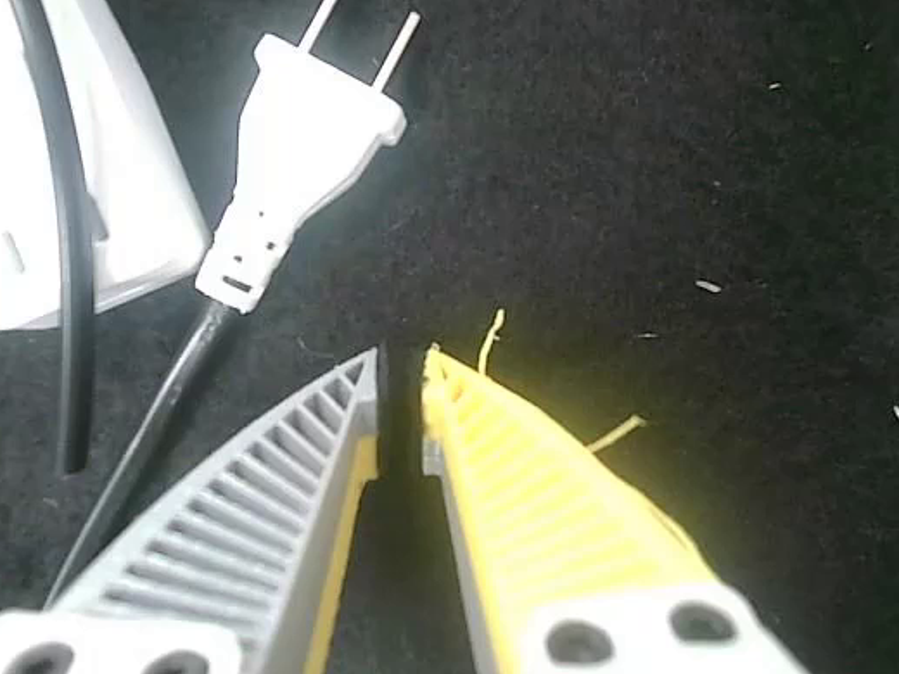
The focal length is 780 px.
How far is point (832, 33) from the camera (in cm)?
13.3
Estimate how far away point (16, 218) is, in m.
0.11
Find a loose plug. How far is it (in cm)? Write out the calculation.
Location: (305, 146)
Endpoints: (240, 129), (368, 163)
Size in the image = √((368 - 240)² + (163 - 129)²) = 132 px
Physical size ≈ 2.2 cm
Depth = focal length · physical size / size in the image = 780 · 2.2 / 132 = 13.0 cm
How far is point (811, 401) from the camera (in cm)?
13.2
